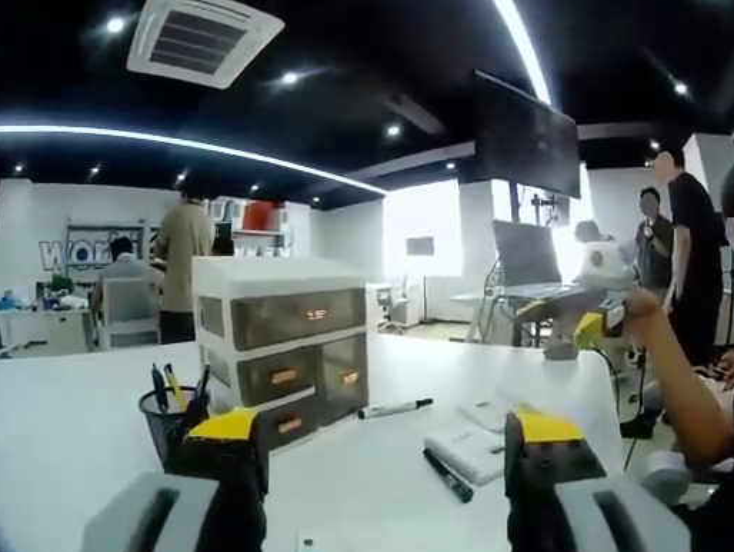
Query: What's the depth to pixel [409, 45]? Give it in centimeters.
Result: ~203.9 cm.
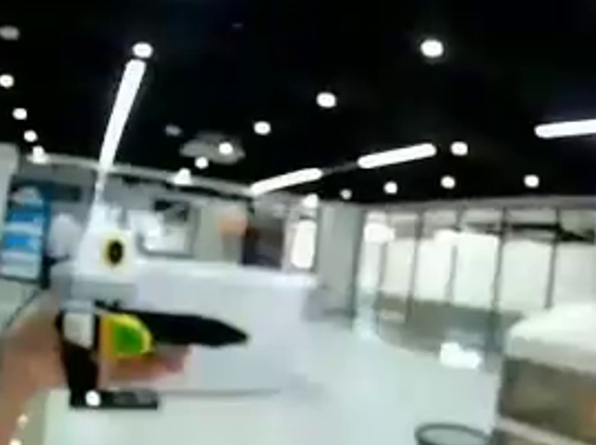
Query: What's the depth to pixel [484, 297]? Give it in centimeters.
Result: ~474.7 cm.
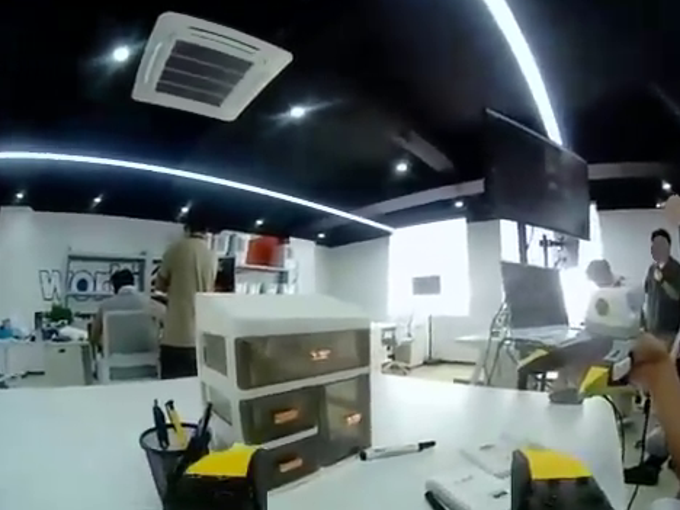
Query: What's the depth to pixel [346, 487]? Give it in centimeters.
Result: ~30.6 cm.
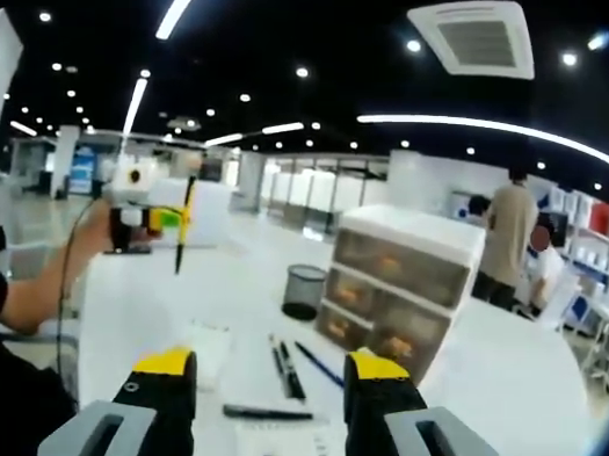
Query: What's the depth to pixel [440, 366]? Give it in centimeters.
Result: ~35.4 cm.
